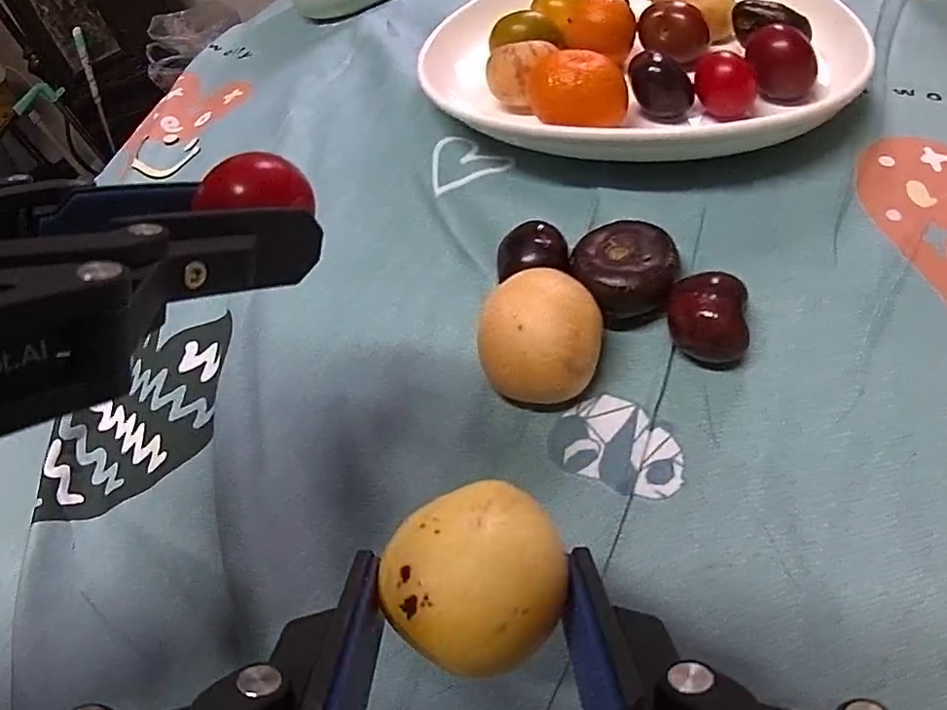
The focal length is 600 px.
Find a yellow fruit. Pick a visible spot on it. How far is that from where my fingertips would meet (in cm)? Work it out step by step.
Where the fingertips would meet: pixel (482, 581), depth: about 12.9 cm
Yellow fruit: pixel (473, 576), depth: about 9.6 cm
Ahead = object depth - fingertip depth = 9.6 - 12.9 = -3.3 cm
Right of the fingertips: about -0.2 cm
Down from the fingertips: about -1.0 cm
Total distance = sqrt(ahead^2 + right^2 + down^2) = sqrt((-3.3)^2 + (-0.2)^2 + (-1.0)^2) = 3.5 cm
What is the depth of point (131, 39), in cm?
116.5
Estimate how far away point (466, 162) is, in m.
0.277
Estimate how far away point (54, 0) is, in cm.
104.1
